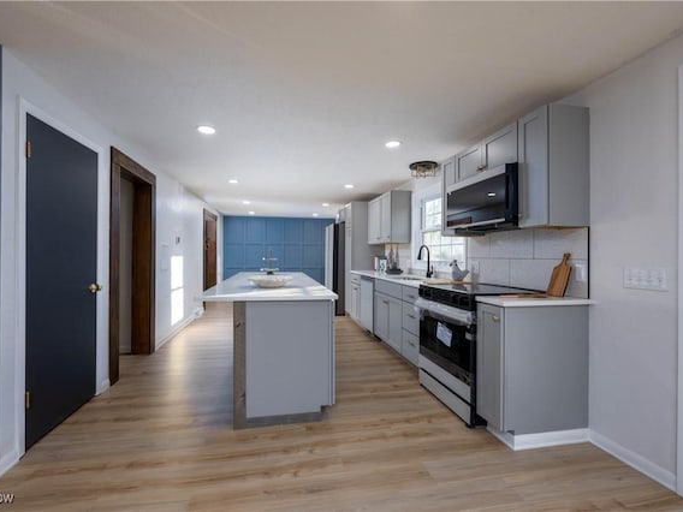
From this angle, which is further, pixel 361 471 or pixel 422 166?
pixel 422 166

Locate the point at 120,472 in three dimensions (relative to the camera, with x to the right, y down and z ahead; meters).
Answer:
(-1.20, 1.18, 1.81)

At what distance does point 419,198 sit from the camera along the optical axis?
15.8ft

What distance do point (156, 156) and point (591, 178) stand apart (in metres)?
4.01

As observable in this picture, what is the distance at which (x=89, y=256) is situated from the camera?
103 inches

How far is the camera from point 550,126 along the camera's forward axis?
2154mm

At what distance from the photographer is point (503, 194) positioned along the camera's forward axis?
2407mm

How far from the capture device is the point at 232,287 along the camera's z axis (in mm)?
2727

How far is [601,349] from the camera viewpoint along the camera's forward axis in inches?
84.0

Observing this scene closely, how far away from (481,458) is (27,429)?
2.72 m

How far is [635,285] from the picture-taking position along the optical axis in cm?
193

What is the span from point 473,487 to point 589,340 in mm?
1197

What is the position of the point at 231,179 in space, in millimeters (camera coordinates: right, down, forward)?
(-1612, -1116, 4903)

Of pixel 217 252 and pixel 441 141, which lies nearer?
pixel 441 141

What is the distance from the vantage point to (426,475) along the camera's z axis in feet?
6.12

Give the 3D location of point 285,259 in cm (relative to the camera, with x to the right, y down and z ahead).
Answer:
(-170, 9, 1019)

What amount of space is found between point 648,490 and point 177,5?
3.22 meters

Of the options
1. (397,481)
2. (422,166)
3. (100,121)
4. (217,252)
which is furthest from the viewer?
(217,252)

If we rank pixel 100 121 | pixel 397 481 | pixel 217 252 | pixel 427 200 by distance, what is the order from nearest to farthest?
pixel 397 481, pixel 100 121, pixel 427 200, pixel 217 252

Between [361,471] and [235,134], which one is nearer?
[361,471]

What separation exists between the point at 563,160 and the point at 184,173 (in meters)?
4.29

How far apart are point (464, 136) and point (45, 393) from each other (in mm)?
3753

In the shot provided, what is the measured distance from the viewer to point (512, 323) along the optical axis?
2.12m
